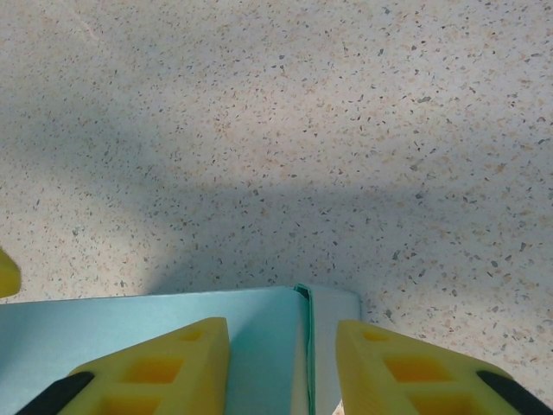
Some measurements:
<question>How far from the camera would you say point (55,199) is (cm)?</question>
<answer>30.3 centimeters</answer>
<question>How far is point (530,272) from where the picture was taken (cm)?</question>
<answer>16.4 centimeters</answer>
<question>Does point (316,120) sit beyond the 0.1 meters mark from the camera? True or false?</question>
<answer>true</answer>
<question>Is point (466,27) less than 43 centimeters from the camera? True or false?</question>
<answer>true</answer>
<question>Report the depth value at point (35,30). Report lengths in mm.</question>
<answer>388 millimeters</answer>
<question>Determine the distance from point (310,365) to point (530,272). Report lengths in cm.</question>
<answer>13.3 centimeters</answer>
